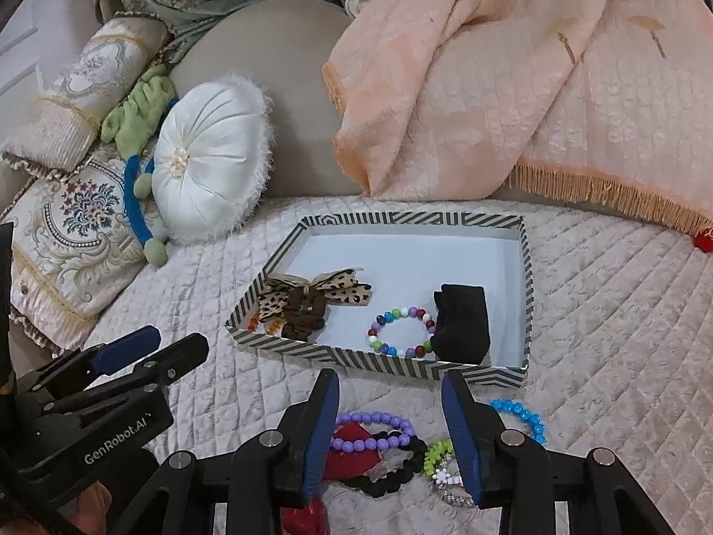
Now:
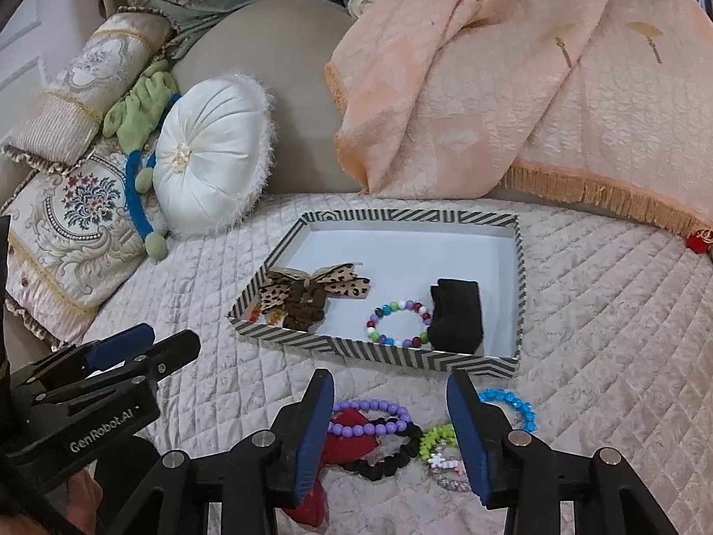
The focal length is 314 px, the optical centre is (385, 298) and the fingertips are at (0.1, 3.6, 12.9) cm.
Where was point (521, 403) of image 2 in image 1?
[530, 414]
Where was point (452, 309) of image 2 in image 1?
[456, 316]
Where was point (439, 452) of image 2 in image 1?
[444, 467]
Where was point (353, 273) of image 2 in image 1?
[354, 279]
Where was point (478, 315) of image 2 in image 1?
[485, 321]
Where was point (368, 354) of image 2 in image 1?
[369, 364]
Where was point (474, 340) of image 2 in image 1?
[481, 348]
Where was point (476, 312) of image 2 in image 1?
[482, 319]
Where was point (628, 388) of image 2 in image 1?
[639, 396]
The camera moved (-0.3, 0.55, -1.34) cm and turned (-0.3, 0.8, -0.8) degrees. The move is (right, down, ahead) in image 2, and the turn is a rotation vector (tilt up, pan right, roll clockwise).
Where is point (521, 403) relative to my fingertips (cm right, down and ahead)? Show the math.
Match in image 1: (530, 414)
Lens distortion: too large to triangulate
Depth by eye ~ 24.3 cm
Right of the camera ~ 11.8 cm
Down from the camera ~ 9.1 cm
Offset = (right, down, depth) - fingertips = (11.8, 9.1, 24.3) - (0.1, 3.6, 12.9) = (11.7, 5.5, 11.4) cm
Between the fingers? no
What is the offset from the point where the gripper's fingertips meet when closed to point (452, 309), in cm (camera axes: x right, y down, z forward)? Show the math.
Match in image 1: (456, 316)
Lens distortion: small
With the camera's turn undone = (456, 316) rotated by (0.3, -0.8, 0.8) degrees = (451, 315)
Parallax in y = 315 - 309 = 6 px, too small to triangulate
Depth by eye ~ 29.6 cm
Right of the camera = (x - centre x) * depth / focal length = (452 - 385) * 29.6 / 314 = 6.3 cm
Down from the camera = (y - centre y) * depth / focal length = (309 - 298) * 29.6 / 314 = 1.0 cm
Offset = (right, down, depth) - fingertips = (6.3, 1.0, 29.6) - (0.1, 3.6, 12.9) = (6.2, -2.6, 16.7) cm
Between the fingers? no
